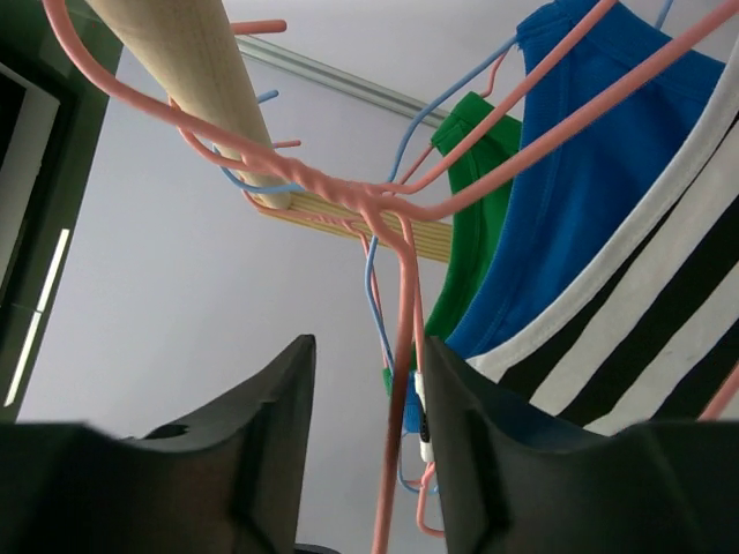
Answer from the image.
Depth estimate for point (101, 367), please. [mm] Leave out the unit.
828
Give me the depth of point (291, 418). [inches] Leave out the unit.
3.9
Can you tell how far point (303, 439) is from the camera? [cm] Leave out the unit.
11.7
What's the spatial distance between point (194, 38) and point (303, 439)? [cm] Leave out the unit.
11.9
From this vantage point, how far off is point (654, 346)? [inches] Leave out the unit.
8.3
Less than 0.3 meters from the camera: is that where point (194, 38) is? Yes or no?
yes
